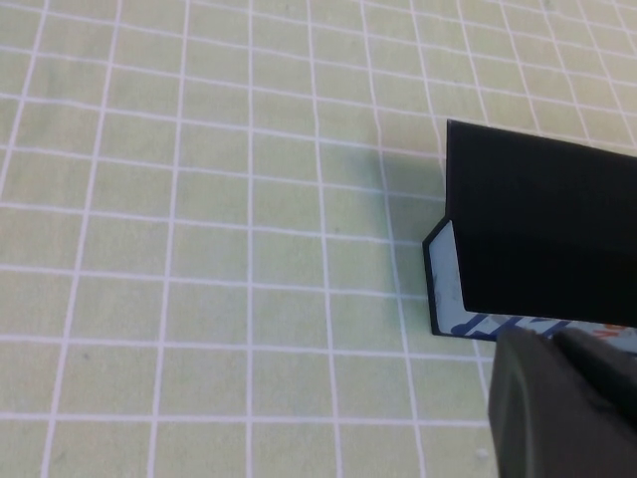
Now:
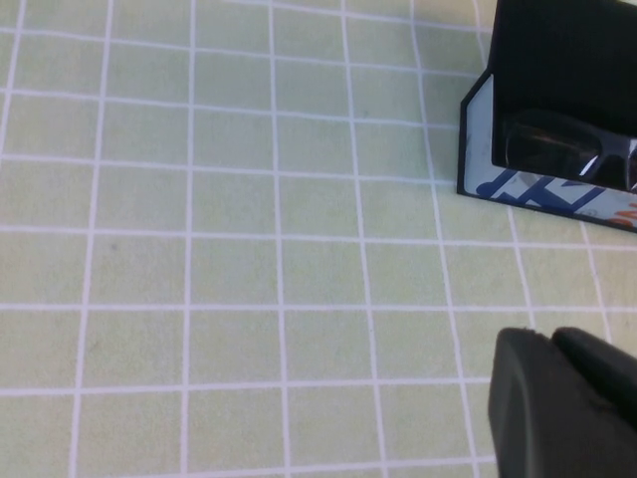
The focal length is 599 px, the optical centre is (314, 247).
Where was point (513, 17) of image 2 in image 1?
[469, 150]
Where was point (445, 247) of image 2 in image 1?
[411, 360]
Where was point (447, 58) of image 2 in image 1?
[411, 181]
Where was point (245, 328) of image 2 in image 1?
[212, 440]
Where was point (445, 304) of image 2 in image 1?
[411, 417]
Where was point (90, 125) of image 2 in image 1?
[73, 237]
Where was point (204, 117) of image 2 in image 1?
[183, 230]
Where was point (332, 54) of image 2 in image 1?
[306, 175]
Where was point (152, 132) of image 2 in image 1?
[133, 245]
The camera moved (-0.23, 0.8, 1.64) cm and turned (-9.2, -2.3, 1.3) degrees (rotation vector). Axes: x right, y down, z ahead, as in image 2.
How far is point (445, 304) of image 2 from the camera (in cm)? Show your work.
Match in image 1: (411, 417)
Lens distortion: small
Corrected for the turn = (411, 417) rotated by (9.2, 2.3, -1.3) degrees = (435, 315)
Shift in y = 315 − 304 = 11 px
Pixels from centre = 315 − 247 = 68 px
Depth = (focal length × move down − pixels from centre × move ahead) ÷ shift = (599 × 0.8 − 68 × 1.64) ÷ 11 = (479.2 − 111.52) ÷ 11 = 367.68 ÷ 11 = 33.4 cm
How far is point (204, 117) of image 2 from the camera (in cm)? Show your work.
Match in image 1: (183, 230)
Lens distortion: small
Corrected for the turn = (183, 230) rotated by (9.2, 2.3, -1.3) degrees = (205, 136)
Shift in y = 136 − 117 = 19 px
Pixels from centre = 136 − 247 = -111 px
Depth = (focal length × move down − pixels from centre × move ahead) ÷ shift = (599 × 0.8 − (-111) × 1.64) ÷ 19 = (479.2 − (-182.04)) ÷ 19 = 661.24 ÷ 19 = 34.8 cm
